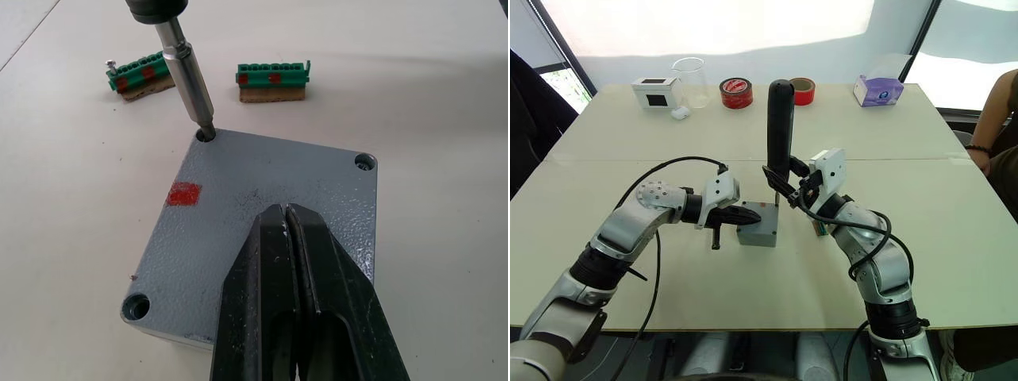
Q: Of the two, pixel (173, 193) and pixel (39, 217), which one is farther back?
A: Pixel (39, 217)
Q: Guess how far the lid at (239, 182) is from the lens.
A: Roughly 10.7 cm
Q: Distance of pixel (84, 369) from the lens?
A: Roughly 11.9 cm
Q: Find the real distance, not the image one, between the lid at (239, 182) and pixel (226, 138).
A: Roughly 2.0 cm
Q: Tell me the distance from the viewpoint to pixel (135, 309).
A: Roughly 8.6 cm
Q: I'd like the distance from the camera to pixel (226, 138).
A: Roughly 11.7 cm
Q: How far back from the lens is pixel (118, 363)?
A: Roughly 12.0 cm
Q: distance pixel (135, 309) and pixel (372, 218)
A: Roughly 7.4 cm
